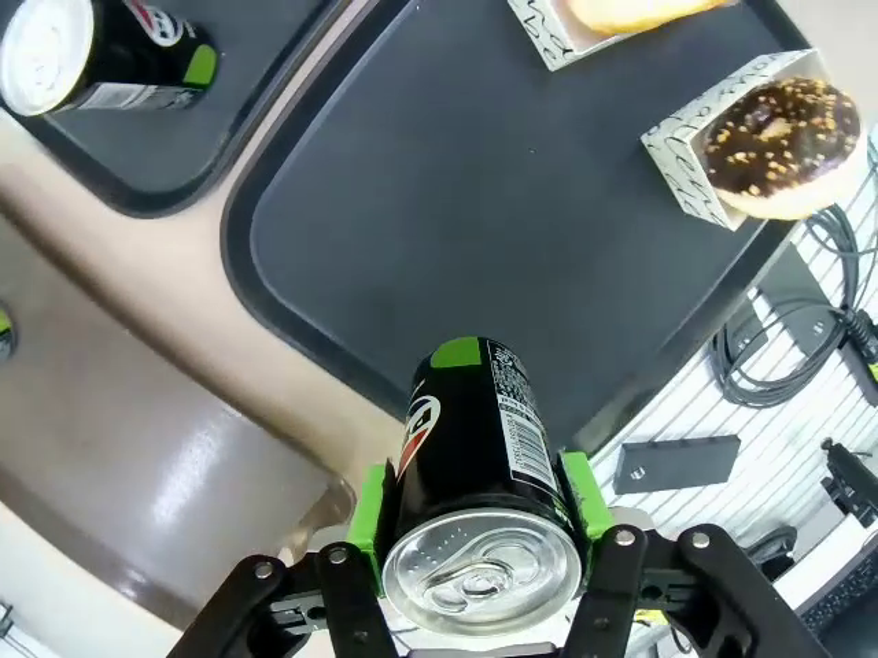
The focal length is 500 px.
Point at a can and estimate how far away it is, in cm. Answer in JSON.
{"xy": [483, 562], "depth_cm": 10.6}
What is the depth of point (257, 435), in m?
0.309
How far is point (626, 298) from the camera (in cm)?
27.6
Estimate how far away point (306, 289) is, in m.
0.272
